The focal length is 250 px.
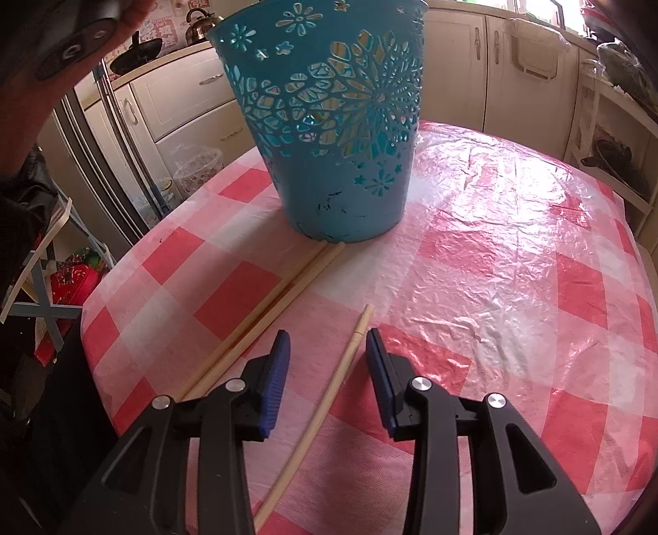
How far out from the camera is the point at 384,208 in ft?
0.53

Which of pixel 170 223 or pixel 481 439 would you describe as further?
pixel 170 223

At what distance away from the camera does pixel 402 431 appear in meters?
0.06

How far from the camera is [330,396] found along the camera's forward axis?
0.11 m

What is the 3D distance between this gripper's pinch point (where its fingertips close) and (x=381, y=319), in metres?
0.03

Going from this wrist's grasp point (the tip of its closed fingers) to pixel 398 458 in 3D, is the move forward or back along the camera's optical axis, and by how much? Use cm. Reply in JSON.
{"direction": "back", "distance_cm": 4.1}

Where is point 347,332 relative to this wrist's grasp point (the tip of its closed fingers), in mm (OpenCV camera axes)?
(9, -6, 5)

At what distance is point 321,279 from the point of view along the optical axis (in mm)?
161

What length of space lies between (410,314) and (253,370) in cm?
8.9

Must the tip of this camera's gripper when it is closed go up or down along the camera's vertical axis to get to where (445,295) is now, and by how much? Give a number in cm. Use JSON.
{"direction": "up", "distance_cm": 2.5}

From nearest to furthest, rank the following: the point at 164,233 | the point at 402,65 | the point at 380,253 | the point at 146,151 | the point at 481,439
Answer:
the point at 481,439 → the point at 402,65 → the point at 380,253 → the point at 164,233 → the point at 146,151

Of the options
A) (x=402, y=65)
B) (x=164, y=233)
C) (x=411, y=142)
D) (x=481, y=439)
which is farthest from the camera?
(x=164, y=233)

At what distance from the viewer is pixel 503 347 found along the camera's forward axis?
11.0 cm

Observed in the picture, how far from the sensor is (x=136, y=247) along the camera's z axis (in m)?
0.21

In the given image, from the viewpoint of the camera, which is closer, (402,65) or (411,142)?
(402,65)

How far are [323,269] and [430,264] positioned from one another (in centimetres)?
7.0

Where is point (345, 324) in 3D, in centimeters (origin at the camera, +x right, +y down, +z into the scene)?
(0.9, 2.7, 13.8)

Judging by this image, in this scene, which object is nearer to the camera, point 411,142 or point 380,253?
point 411,142

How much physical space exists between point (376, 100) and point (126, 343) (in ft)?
0.76

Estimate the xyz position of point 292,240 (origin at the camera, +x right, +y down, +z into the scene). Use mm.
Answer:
(-28, -27, 188)

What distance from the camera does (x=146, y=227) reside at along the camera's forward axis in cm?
52.3

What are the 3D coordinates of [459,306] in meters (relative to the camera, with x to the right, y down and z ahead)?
(0.076, 0.018, 0.132)

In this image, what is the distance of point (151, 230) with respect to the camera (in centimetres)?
22.9

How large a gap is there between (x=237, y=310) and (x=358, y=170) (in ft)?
0.37

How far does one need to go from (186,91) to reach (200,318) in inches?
47.49

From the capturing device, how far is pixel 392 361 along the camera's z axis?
92 millimetres

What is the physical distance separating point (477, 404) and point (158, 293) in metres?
0.22
